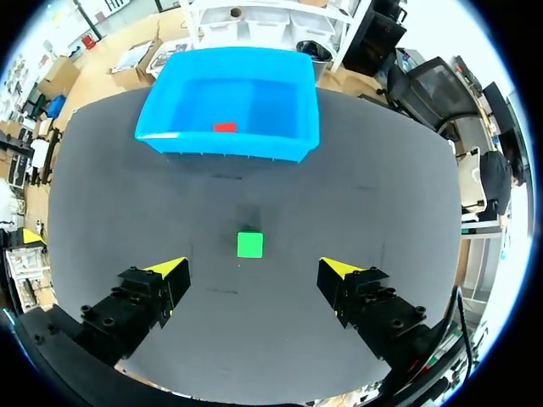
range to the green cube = 20.2 cm.
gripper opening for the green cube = 2.8 cm.
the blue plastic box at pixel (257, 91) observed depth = 25.9 cm.
